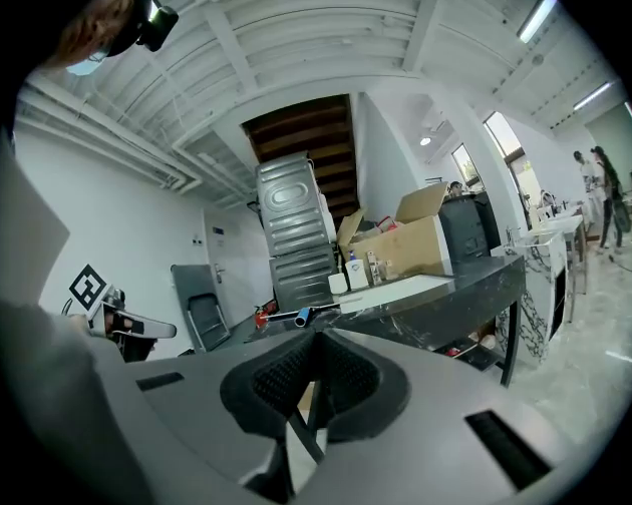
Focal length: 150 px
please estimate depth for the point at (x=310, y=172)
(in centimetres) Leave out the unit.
123.0
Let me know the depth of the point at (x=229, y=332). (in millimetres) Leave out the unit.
2008
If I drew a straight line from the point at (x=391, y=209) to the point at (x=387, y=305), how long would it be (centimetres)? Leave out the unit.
162.8
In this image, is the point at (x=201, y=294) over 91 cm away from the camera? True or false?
true
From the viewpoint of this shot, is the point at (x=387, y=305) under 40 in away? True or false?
true
